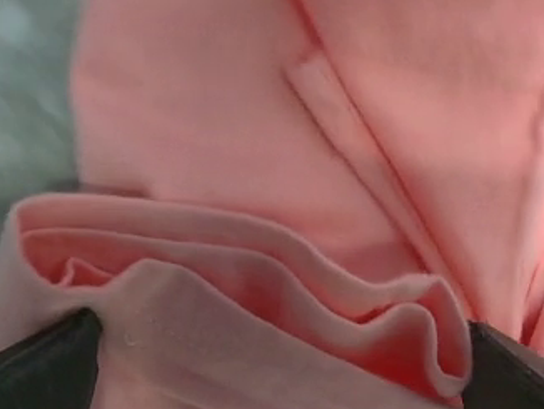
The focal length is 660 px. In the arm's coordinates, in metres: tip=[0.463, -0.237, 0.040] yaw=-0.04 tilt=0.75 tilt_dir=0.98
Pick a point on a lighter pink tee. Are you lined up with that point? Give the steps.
Lighter pink tee: pixel (397, 95)
Going straight down, the gripper lands at: (272, 329)
Error right in the image ≈ 0.036 m
Error up in the image ≈ 0.052 m
Image right, in the arm's axes = (cos(yaw), sin(yaw)) = (cos(-0.04), sin(-0.04)) = (0.999, -0.040)
Image up, in the arm's axes = (-sin(yaw), cos(yaw)) = (0.040, 0.999)
Move = error right · image right + error up · image up = 0.036 · (0.999, -0.040) + 0.052 · (0.040, 0.999) = (0.038, 0.051) m
Goal = tip + move = (0.463, -0.237) + (0.038, 0.051) = (0.501, -0.186) m
Length of the move = √(0.038² + 0.051²) = 0.064 m
Lined up (within 0.02 m)? 0.064 ≥ 0.02, so no
